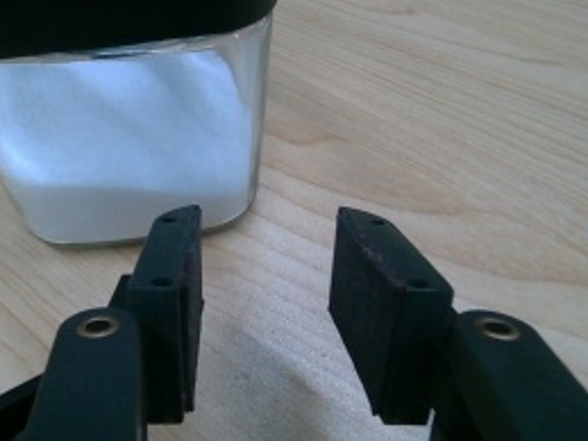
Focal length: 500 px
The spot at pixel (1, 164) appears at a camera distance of four inches.
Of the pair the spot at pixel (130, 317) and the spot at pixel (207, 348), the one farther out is the spot at pixel (207, 348).
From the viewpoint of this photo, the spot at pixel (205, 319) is five inches away.
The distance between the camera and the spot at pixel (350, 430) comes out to five inches.
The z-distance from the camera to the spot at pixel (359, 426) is five inches.
